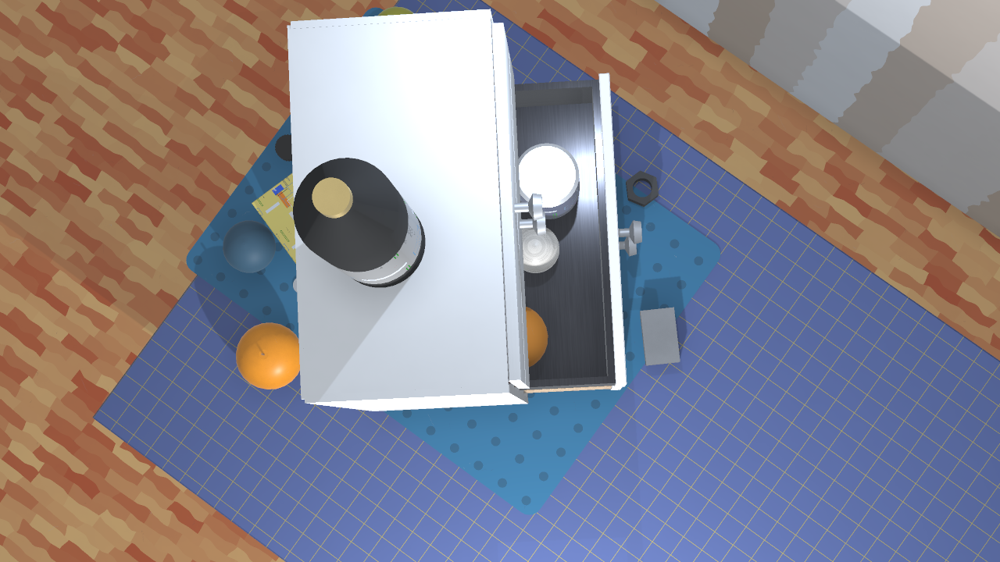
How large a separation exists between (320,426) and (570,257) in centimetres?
40.4

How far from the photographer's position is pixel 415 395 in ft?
5.240

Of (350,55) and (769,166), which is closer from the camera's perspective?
(350,55)

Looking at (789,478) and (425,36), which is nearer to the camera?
(425,36)

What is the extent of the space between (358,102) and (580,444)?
656 millimetres

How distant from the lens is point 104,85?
2976 mm

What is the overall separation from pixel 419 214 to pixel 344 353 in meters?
0.153

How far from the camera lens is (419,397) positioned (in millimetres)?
1609

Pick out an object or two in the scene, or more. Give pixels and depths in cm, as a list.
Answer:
- block (659,336): 208.6 cm
- ball (249,247): 208.4 cm

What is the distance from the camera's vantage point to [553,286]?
1.985 metres

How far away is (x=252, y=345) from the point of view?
2063 mm

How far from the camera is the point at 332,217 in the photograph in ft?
4.310

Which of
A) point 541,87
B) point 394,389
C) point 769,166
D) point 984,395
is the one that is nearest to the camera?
point 394,389

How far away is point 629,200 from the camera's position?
6.990 ft

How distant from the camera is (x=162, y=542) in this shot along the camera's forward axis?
2.895 meters

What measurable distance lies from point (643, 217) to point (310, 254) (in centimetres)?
63.2

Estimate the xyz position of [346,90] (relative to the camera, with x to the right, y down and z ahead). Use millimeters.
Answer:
(-150, -187, 1629)

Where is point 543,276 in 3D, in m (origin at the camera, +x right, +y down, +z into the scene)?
(0.052, -0.005, 1.987)
